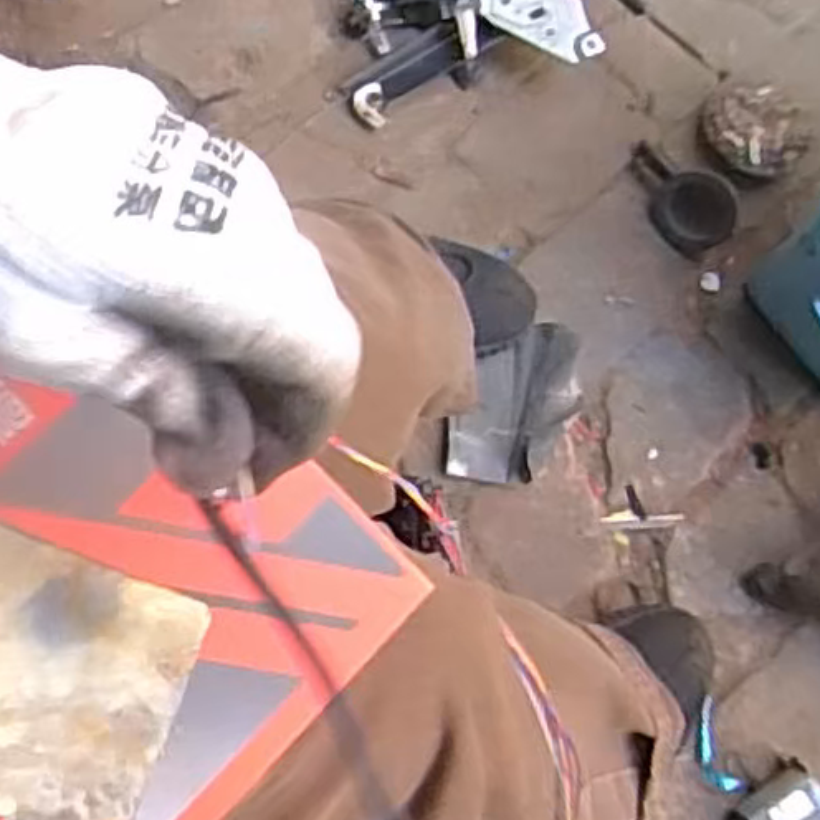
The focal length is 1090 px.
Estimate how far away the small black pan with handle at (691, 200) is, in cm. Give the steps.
Endpoints: (629, 162), (739, 211)
Real size ~ 10.1 cm
Apparent size = sqrt((739 - 629)**2 + (211 - 162)**2) = 120 px
Depth = focal length * real size / apparent size = 1090 * 10.1 / 120 = 91.7 cm
